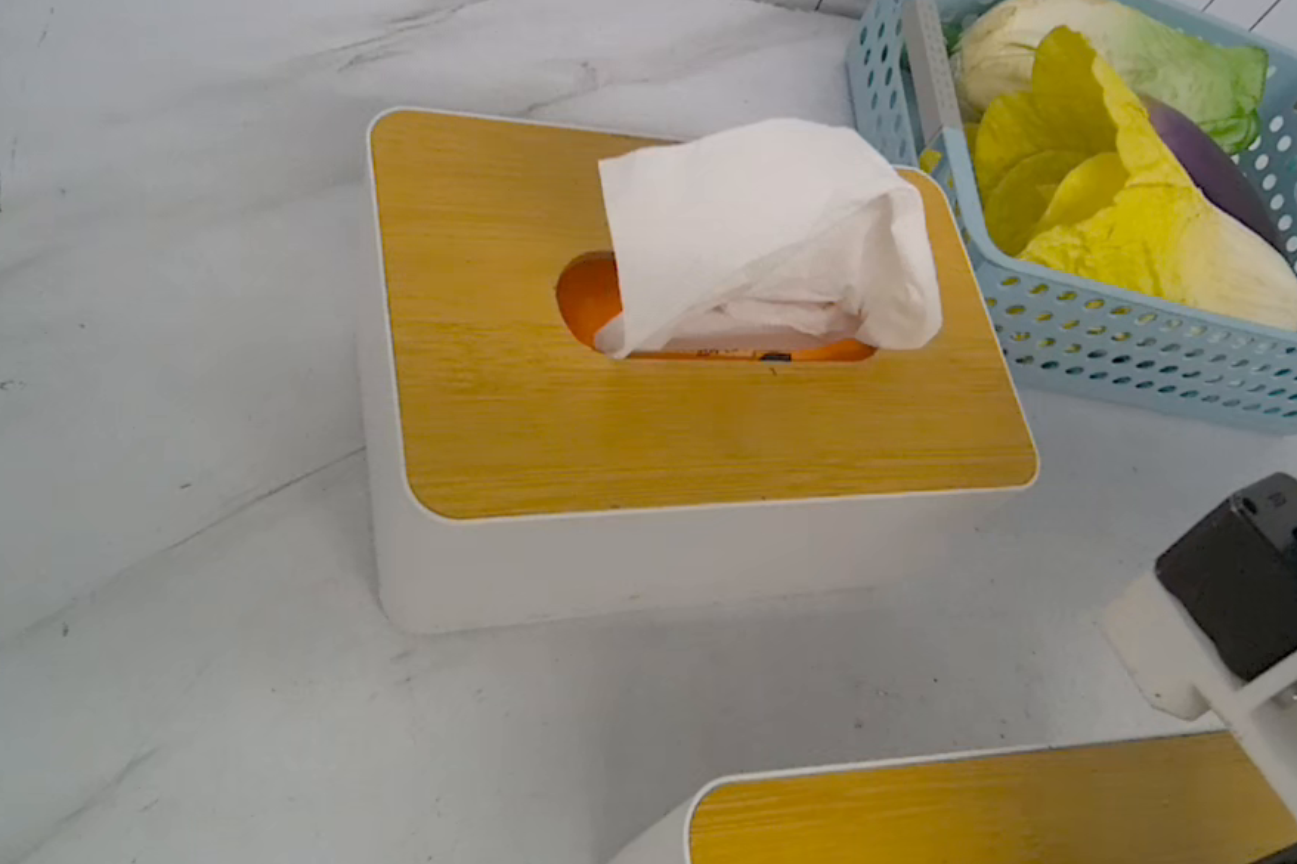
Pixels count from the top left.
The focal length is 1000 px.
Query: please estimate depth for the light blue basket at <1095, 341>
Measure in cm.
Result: About 45.3 cm.
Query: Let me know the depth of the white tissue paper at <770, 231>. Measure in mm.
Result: Close to 266 mm.
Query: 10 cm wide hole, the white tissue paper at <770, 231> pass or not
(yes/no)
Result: Yes.
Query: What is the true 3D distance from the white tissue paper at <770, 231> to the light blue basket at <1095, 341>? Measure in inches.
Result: Just about 9.6 in.
